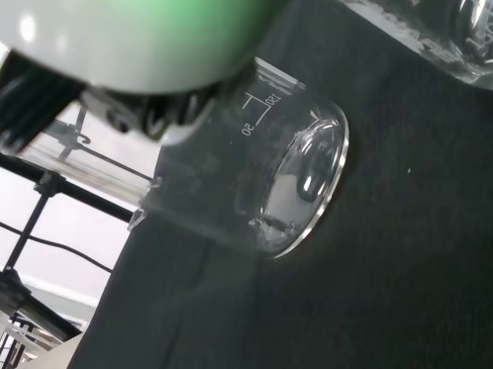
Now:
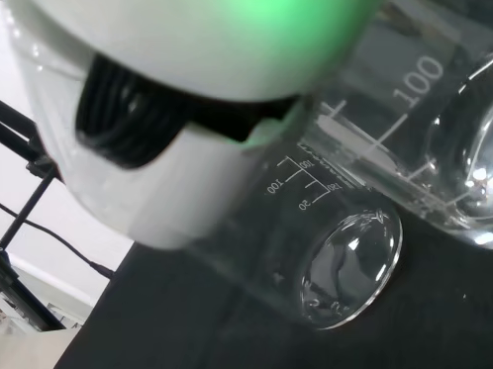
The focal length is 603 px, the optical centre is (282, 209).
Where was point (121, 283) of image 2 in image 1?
[119, 274]
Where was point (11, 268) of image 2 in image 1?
[23, 285]
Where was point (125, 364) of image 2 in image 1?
[120, 351]
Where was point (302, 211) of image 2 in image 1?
[245, 136]
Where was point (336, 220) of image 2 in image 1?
[285, 141]
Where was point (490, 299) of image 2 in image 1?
[433, 164]
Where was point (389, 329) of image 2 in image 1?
[339, 234]
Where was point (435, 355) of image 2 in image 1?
[382, 244]
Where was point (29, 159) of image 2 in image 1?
[35, 180]
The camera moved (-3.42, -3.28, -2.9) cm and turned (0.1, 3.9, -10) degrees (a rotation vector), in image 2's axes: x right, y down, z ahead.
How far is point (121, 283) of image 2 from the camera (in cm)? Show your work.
In image 1: (119, 274)
Lens distortion: small
With the camera's turn undone = (119, 274) rotated by (-0.1, -3.9, 10) degrees = (65, 243)
Parallax in x = 65 - 121 = -56 px
Pixels from centre = 65 - 282 = -217 px
Depth = (focal length * move right - pixels from centre * move ahead) / parallax = (603 * (-3.42) - (-217) * (-2.9)) / (-56) = (-2062.26 - 629.3) / (-56) = -2691.56 / (-56) = 48.1 cm
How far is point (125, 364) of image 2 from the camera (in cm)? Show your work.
In image 1: (120, 351)
Lens distortion: small
With the camera's turn undone = (120, 351) rotated by (-0.1, -3.9, 10) degrees = (52, 321)
Parallax in x = 52 - 125 = -73 px
Pixels from centre = 52 - 282 = -230 px
Depth = (focal length * move right - pixels from centre * move ahead) / parallax = (603 * (-3.42) - (-230) * (-2.9)) / (-73) = (-2062.26 - 667) / (-73) = -2729.26 / (-73) = 37.4 cm
